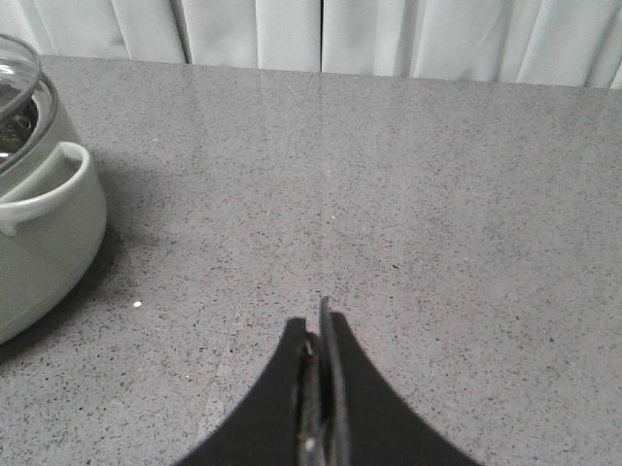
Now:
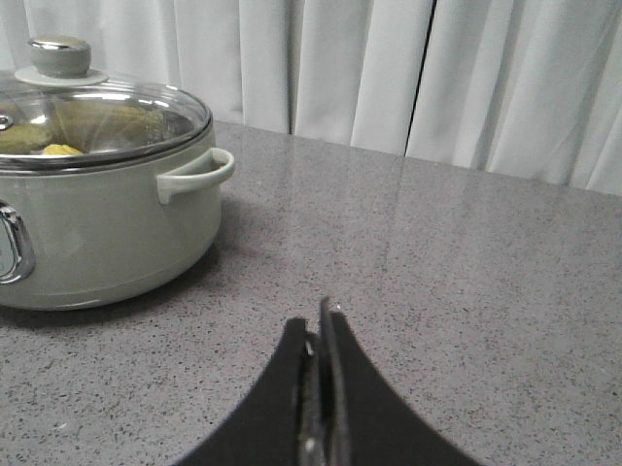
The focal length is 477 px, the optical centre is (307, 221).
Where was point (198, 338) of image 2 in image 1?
[99, 370]
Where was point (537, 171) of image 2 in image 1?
[464, 69]
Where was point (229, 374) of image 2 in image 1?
[140, 410]
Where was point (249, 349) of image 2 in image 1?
[160, 373]
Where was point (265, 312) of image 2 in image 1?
[175, 318]
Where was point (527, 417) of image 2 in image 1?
[463, 390]
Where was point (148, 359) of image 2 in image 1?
[43, 412]
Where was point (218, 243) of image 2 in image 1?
[112, 235]
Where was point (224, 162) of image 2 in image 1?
[80, 160]
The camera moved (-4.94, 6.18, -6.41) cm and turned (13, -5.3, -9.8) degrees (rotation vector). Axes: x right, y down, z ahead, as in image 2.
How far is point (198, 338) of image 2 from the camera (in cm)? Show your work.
Same point in image 1: (99, 370)
Lens distortion: small
Corrected for the turn = (99, 370) rotated by (-13, 5.3, 9.8) degrees = (100, 453)
Shift in y = 453 - 338 = 115 px
Pixels from centre = 453 - 221 = 232 px
Depth = (focal length * move down - pixels from centre * move ahead) / shift = (477 * 6.18 - 232 * (-6.41)) / 115 = (2947.86 - (-1487.12)) / 115 = 4434.98 / 115 = 38.6 cm
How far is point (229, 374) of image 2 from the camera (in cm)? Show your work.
Same point in image 1: (140, 410)
Lens distortion: small
Corrected for the turn = (140, 410) rotated by (-13, 5.3, 9.8) degrees = (130, 508)
Shift in y = 508 - 374 = 134 px
Pixels from centre = 508 - 221 = 287 px
Depth = (focal length * move down - pixels from centre * move ahead) / shift = (477 * 6.18 - 287 * (-6.41)) / 134 = (2947.86 - (-1839.67)) / 134 = 4787.53 / 134 = 35.7 cm
